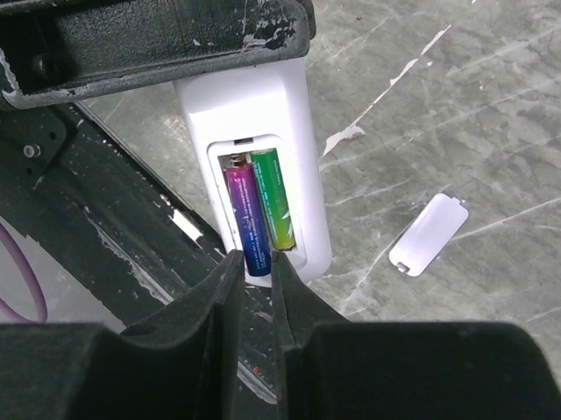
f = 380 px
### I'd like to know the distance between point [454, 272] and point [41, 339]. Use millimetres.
Roughly 289 millimetres.

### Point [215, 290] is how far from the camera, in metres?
I'd estimate 0.099 metres.

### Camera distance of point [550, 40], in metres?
0.236 metres from the camera.

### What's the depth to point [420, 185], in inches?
It's about 10.6 inches away.

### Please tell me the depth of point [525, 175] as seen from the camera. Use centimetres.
Close to 25.6 centimetres.

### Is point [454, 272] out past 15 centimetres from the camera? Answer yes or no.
Yes

